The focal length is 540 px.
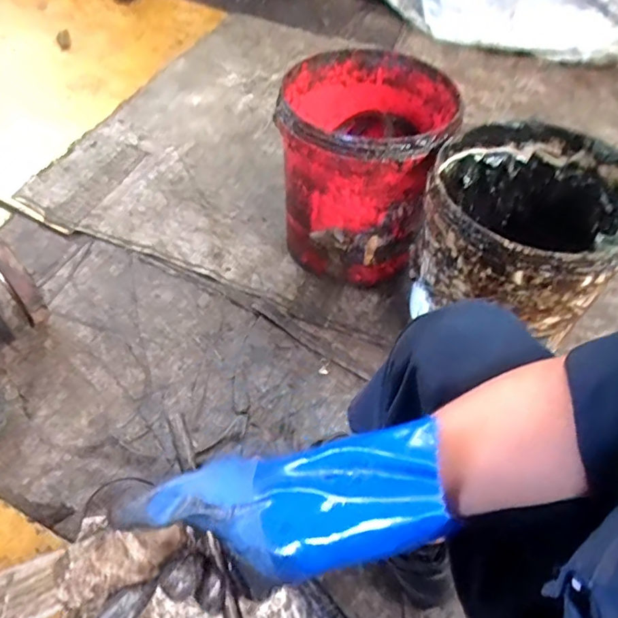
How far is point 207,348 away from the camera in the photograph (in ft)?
3.067

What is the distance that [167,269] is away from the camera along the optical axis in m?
1.052

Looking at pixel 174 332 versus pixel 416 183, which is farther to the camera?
pixel 174 332

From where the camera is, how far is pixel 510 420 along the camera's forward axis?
0.317 metres

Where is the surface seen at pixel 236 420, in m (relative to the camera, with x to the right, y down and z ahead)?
(-0.116, 0.178, 0.855)

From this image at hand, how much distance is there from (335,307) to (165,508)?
708 mm

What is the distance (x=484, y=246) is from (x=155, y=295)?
611mm

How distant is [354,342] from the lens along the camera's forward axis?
95.9cm

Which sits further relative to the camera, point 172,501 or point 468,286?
point 468,286

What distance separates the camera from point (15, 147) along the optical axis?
133.0 cm

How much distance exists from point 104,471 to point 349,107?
78.7 centimetres

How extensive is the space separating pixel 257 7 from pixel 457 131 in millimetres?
1479

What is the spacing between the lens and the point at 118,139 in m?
1.313

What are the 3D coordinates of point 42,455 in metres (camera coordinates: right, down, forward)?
(-0.403, 0.222, 0.811)

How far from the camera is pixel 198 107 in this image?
137.5cm

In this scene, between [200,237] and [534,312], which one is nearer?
[534,312]

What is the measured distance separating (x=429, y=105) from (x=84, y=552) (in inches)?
36.71

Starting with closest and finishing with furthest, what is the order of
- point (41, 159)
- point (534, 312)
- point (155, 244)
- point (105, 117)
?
point (534, 312) → point (155, 244) → point (41, 159) → point (105, 117)

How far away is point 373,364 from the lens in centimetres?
93.1

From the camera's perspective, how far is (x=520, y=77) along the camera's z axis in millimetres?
1572

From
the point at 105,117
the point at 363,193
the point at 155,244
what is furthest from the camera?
the point at 105,117

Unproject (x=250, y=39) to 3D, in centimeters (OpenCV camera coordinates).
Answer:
(-18.0, -82.4, 164.0)

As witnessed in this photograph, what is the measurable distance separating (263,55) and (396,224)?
976 mm
